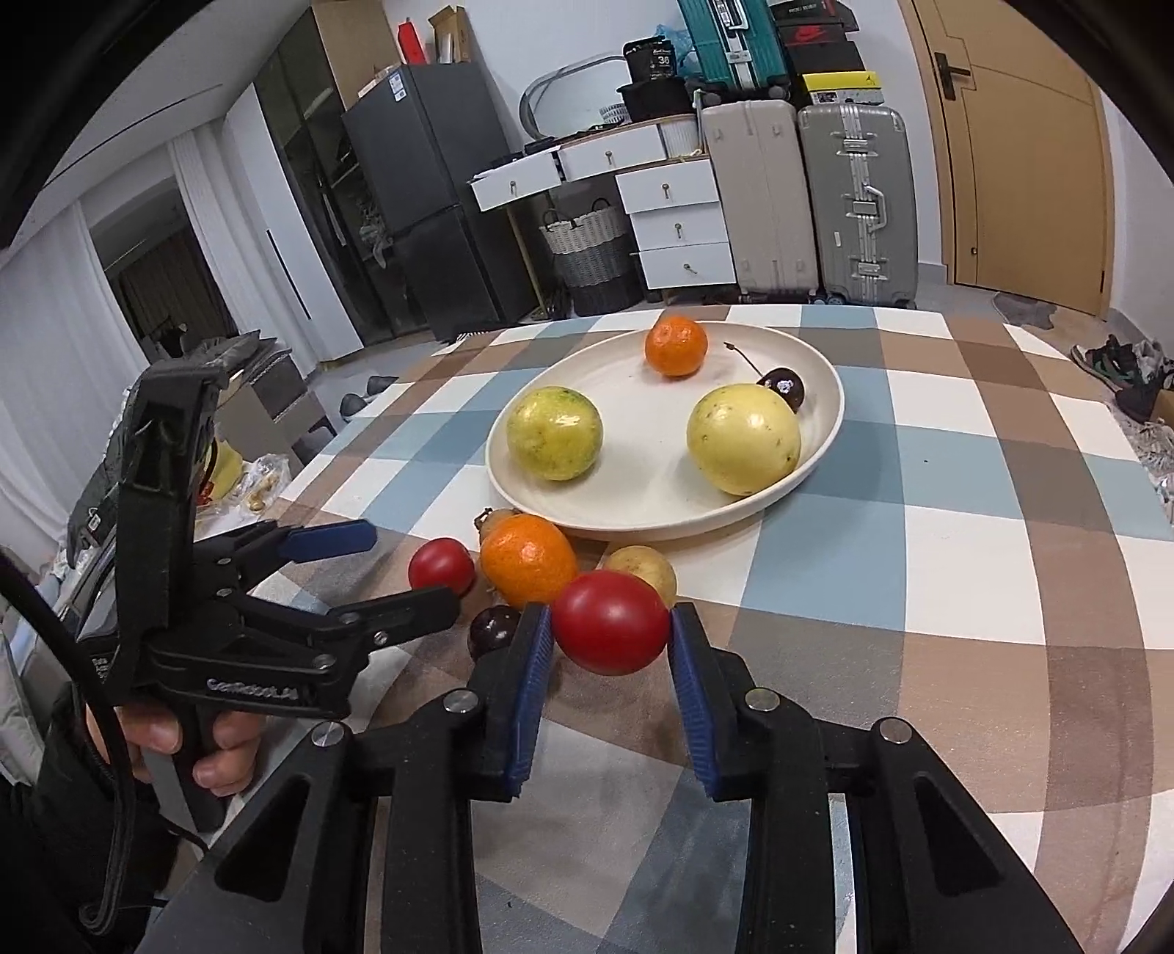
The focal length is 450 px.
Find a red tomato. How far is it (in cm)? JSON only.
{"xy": [609, 621], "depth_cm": 11.2}
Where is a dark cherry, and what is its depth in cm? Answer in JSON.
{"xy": [491, 630], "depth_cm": 15.8}
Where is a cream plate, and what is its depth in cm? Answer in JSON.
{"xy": [646, 488], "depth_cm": 22.2}
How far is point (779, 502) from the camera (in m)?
0.20
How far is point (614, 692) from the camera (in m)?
0.15
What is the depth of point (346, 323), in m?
2.46
